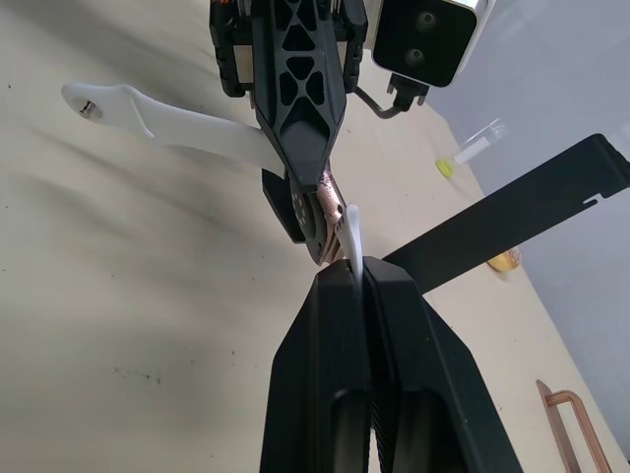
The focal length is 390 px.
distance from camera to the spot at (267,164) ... 132 millimetres
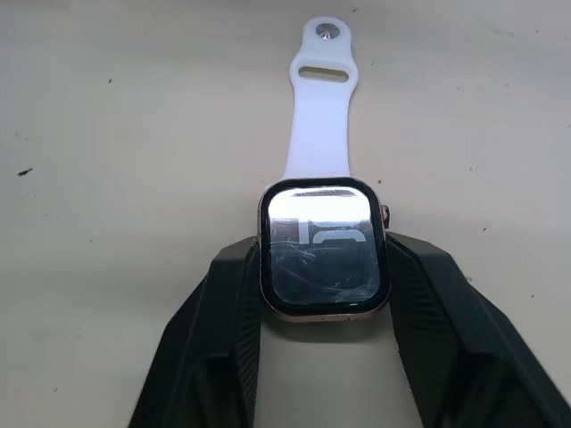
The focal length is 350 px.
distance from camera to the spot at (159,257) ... 102 millimetres
